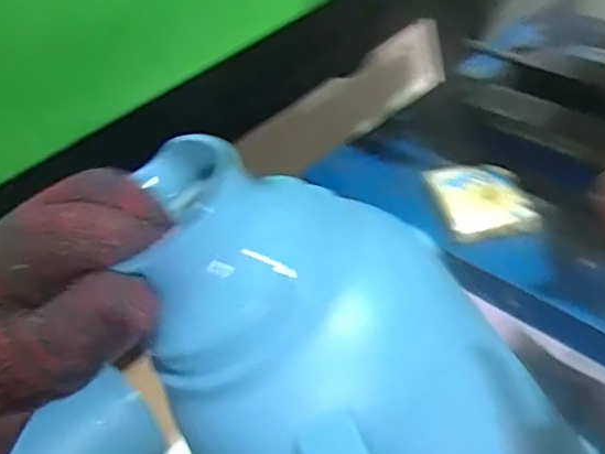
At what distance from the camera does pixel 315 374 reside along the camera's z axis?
0.246 metres

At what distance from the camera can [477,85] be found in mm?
854

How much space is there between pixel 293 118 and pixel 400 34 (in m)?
0.311

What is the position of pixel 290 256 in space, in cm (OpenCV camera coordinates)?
(-0.5, 1.2, 25.6)

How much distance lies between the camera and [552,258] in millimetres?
614

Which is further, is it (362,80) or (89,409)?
(362,80)

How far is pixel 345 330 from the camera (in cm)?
25.8

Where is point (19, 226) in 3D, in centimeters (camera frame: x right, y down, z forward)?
(-11.4, 0.0, 25.5)

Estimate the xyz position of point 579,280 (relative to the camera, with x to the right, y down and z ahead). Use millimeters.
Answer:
(267, 52, 603)

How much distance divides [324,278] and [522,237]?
42.3 cm

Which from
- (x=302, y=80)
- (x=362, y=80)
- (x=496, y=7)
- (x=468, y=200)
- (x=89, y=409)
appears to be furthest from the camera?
(x=496, y=7)

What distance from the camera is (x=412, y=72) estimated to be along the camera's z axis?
1.337m

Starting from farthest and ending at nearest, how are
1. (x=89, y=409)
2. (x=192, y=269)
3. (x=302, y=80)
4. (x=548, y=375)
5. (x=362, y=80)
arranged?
1. (x=362, y=80)
2. (x=302, y=80)
3. (x=548, y=375)
4. (x=89, y=409)
5. (x=192, y=269)

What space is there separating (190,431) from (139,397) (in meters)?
0.569

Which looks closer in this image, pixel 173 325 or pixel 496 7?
pixel 173 325

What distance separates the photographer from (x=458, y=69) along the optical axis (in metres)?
0.869

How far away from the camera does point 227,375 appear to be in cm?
24.7

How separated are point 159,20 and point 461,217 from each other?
13.50 inches

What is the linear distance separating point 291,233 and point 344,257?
0.087 ft

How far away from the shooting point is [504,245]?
2.060 feet

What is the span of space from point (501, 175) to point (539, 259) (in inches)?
3.92

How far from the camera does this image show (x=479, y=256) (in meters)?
0.627

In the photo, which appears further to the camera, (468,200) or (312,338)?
(468,200)
